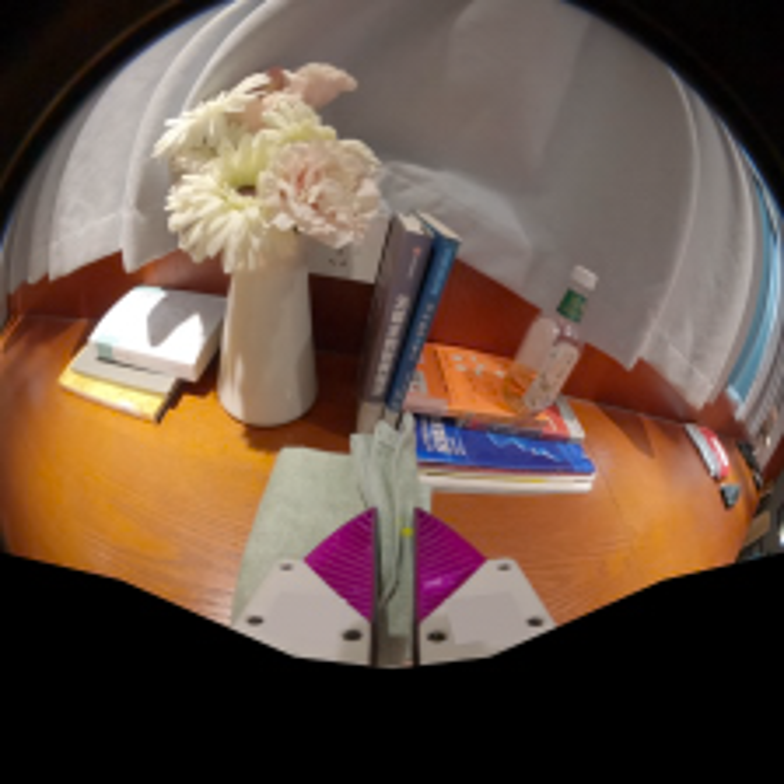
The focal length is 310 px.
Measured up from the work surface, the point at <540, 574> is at 0.0 in.
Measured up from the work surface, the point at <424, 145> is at 13.2 in.
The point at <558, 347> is 6.2 in above the work surface.
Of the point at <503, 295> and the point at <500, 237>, the point at <503, 295> is lower.
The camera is 10.8 in above the work surface.
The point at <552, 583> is 0.0 in above the work surface.
